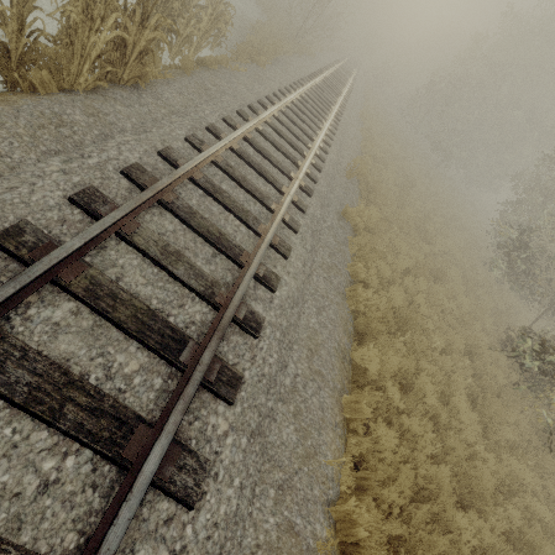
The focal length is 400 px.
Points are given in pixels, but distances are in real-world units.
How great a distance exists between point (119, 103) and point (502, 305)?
15482 mm

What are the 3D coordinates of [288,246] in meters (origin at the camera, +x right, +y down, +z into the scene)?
(0.20, -0.52, 6.55)

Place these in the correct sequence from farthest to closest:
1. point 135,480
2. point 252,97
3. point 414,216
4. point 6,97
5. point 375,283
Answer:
1. point 414,216
2. point 252,97
3. point 375,283
4. point 6,97
5. point 135,480

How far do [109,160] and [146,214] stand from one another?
36.8 inches

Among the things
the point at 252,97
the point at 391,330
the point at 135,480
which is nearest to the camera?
the point at 135,480

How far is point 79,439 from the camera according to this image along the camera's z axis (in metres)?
2.81

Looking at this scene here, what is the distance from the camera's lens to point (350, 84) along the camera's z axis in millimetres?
29576

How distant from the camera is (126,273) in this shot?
408 centimetres

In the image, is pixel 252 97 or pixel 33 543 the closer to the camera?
pixel 33 543

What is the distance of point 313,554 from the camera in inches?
142

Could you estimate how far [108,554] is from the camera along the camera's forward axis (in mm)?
2351

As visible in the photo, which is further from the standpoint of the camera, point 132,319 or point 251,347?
point 251,347

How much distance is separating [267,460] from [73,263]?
8.52ft

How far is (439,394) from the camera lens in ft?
24.9

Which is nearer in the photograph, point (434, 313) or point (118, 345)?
point (118, 345)

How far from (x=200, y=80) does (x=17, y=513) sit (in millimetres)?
9324

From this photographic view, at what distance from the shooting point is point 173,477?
9.96ft

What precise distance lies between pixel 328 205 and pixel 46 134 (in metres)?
6.31

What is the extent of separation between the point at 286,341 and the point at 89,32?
5.14m

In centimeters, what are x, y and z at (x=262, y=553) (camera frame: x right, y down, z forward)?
(-11, 227, 331)

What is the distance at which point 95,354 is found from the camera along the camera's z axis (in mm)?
3333

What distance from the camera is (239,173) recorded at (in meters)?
7.11
